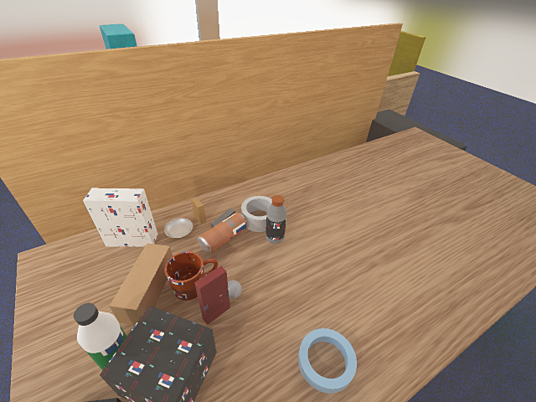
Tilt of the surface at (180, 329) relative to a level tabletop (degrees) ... 0
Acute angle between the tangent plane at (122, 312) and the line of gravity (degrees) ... 0
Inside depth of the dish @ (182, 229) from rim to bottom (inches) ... 0.4
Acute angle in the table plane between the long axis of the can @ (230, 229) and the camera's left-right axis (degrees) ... 47
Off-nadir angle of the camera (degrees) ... 49
